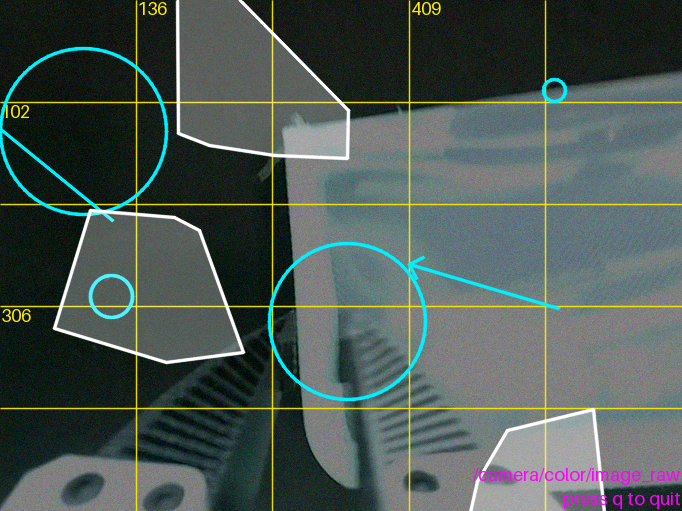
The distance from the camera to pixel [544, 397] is 16 cm.
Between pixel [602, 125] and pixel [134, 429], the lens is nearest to pixel [134, 429].
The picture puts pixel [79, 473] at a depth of 7 cm.
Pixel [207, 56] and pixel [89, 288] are 10 cm apart.
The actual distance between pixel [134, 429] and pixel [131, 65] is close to 15 cm.
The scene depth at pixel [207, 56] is 18 cm.
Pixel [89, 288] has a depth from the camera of 18 cm.
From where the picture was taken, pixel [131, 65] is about 19 cm away.
